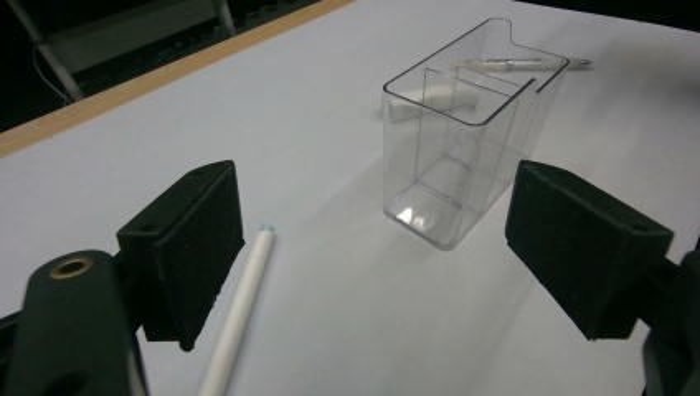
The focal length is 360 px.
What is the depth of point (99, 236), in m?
0.270
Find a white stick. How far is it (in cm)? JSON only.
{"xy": [217, 375], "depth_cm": 19.0}
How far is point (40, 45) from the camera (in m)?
1.353
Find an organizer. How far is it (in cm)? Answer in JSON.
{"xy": [468, 106], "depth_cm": 24.8}
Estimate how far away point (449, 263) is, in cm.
23.4
